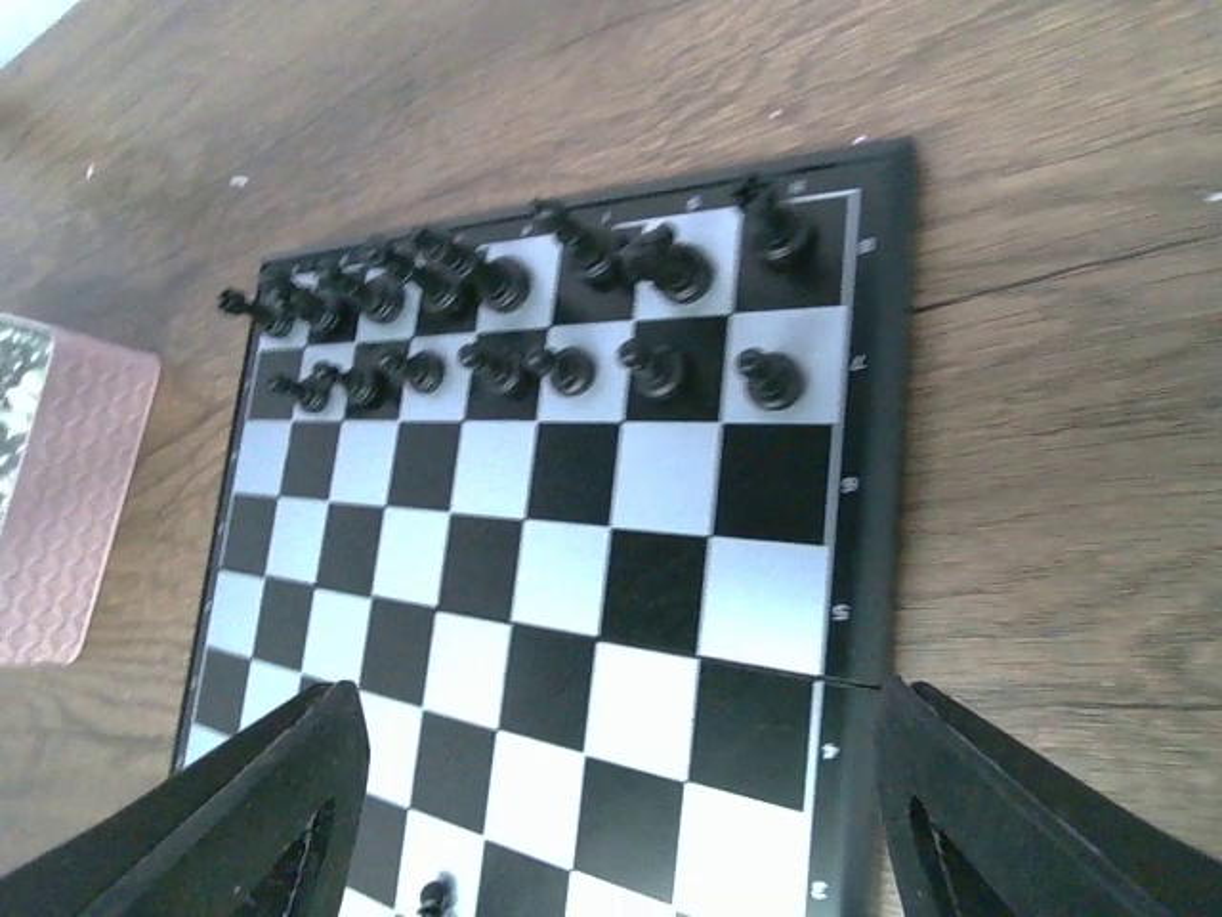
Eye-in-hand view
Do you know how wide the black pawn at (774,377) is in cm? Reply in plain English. About 1.5cm.
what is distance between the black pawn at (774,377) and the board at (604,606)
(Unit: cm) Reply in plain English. It comes to 8.1cm.
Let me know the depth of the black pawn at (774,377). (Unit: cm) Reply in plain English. About 19.2cm from the camera.
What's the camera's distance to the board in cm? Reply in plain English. It's about 21.6cm away.
